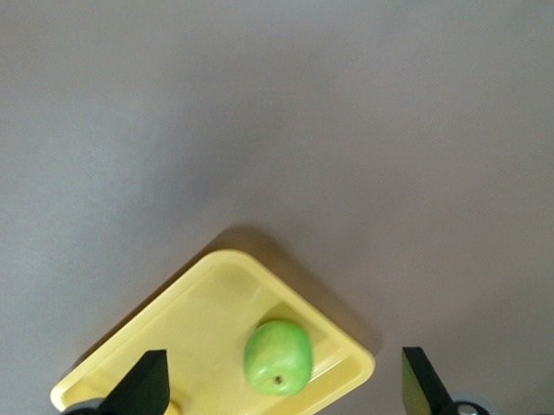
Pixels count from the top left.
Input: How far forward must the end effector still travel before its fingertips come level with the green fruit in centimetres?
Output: Approximately 24.5 cm.
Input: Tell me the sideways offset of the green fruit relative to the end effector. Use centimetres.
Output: 2.2 cm to the left to line up with the green fruit.
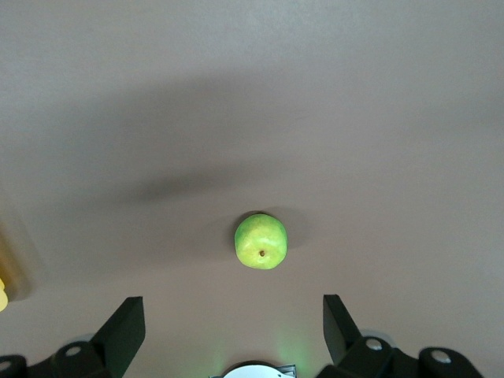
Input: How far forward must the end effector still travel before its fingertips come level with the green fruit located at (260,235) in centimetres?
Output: Approximately 27.0 cm.
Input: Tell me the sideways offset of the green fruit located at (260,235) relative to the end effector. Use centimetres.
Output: 2.3 cm to the right to line up with the green fruit located at (260,235).
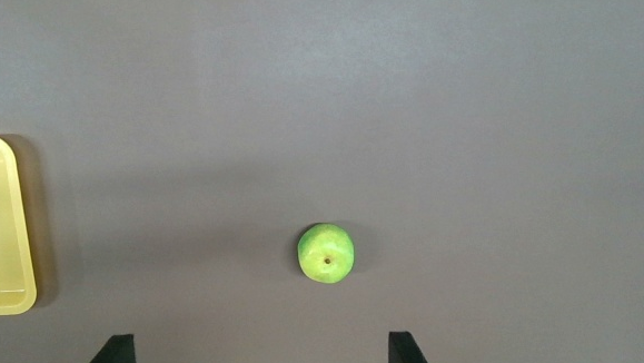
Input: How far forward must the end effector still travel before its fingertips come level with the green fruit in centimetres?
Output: Approximately 41.5 cm.
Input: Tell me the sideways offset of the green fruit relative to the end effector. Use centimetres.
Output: 6.3 cm to the right to line up with the green fruit.
